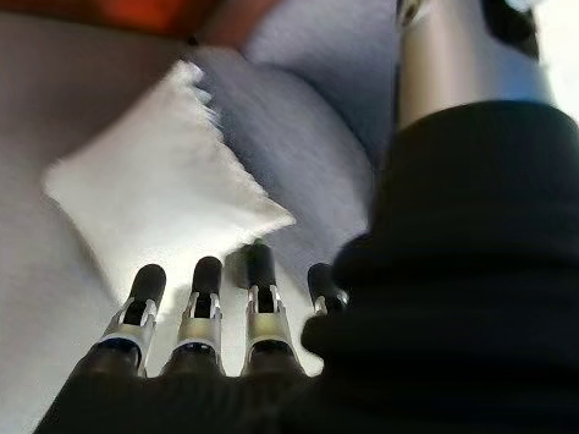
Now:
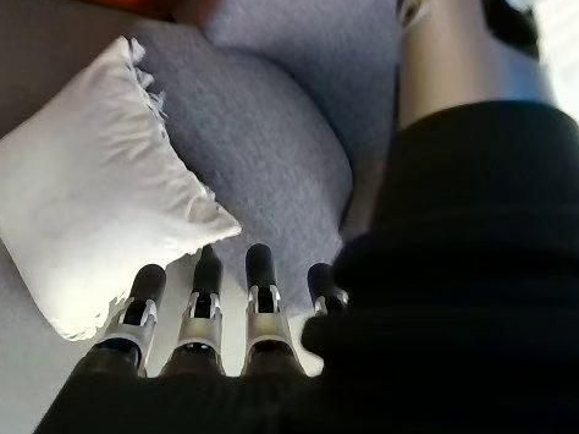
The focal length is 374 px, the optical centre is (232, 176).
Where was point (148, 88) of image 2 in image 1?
[208, 103]
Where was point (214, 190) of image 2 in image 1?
[266, 187]
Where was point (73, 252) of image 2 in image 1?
[152, 244]
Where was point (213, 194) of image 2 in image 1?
[266, 191]
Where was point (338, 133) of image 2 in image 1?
[360, 138]
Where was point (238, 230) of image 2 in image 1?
[291, 220]
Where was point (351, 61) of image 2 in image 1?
[368, 72]
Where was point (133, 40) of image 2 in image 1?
[191, 63]
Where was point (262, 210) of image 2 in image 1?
[307, 203]
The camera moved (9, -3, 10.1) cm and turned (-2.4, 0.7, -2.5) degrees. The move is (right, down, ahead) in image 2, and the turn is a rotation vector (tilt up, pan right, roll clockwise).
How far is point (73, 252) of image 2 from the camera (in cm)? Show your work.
In image 1: (152, 244)
Lens distortion: small
With the camera's turn undone = (152, 244) rotated by (2.4, -0.7, 2.5) degrees = (145, 224)
Shift in x = 145 - 73 = 72 px
Pixels from centre = 145 - 232 = -87 px
Depth = (focal length × move right - pixels from centre × move ahead) / shift = (374 × 9 - (-87) × 10.1) / 72 = (3366 - (-878.7)) / 72 = 4244.7 / 72 = 59.0 cm
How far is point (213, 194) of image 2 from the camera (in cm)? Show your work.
In image 1: (266, 191)
Lens distortion: small
With the camera's turn undone = (266, 191) rotated by (2.4, -0.7, 2.5) degrees = (261, 177)
Shift in x = 261 - 213 = 48 px
Pixels from centre = 261 - 232 = 29 px
Depth = (focal length × move right - pixels from centre × move ahead) / shift = (374 × 9 - 29 × 10.1) / 48 = (3366 - 292.9) / 48 = 3073.1 / 48 = 64.0 cm
